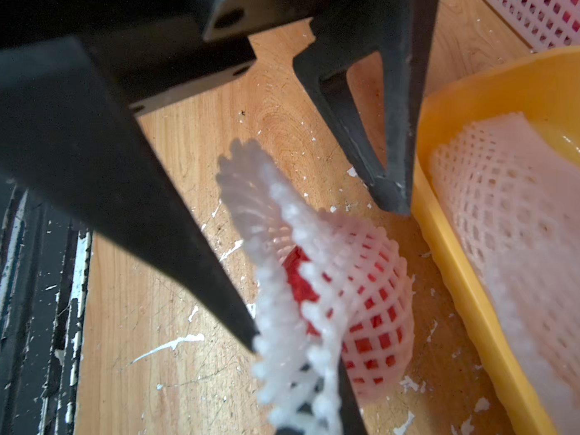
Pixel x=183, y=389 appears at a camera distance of 20.1 centimeters.
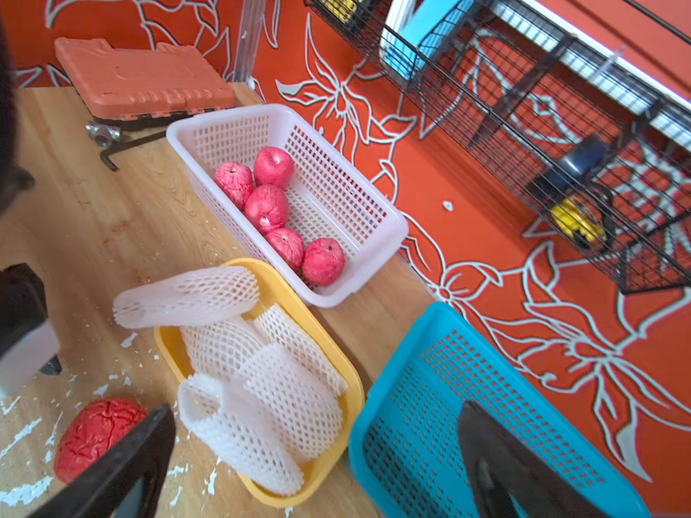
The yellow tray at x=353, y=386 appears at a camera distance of 36.9 centimeters.
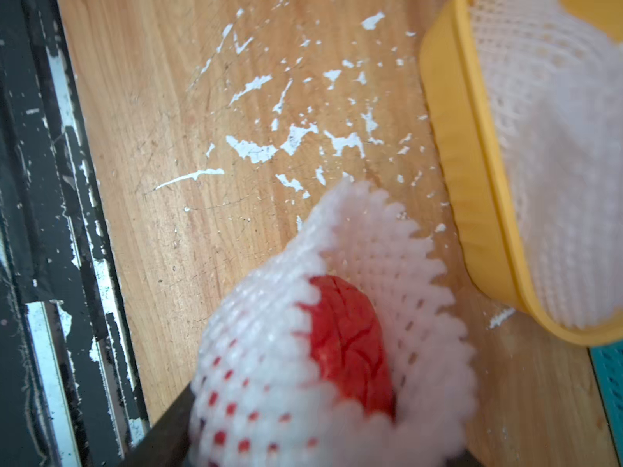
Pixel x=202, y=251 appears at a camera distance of 19.4 centimeters.
